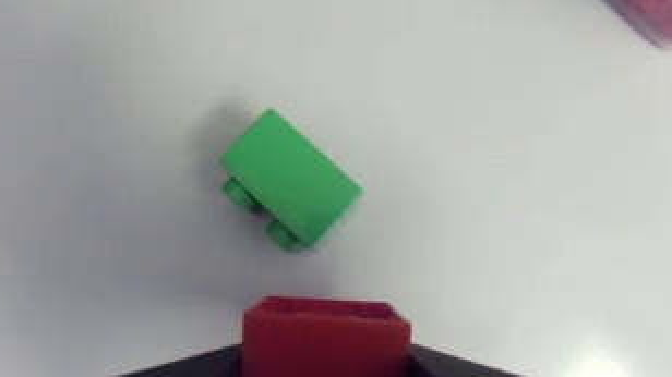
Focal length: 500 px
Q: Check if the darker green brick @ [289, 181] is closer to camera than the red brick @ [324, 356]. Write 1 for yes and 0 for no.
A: 0
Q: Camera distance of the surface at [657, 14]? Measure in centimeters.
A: 13.9 cm, roughly.
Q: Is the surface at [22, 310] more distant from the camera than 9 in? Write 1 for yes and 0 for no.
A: 0
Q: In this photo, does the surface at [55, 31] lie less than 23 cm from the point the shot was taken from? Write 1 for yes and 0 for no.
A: 1
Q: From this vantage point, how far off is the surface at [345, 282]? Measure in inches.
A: That's 5.7 in.
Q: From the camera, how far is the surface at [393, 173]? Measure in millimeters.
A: About 150 mm from the camera.
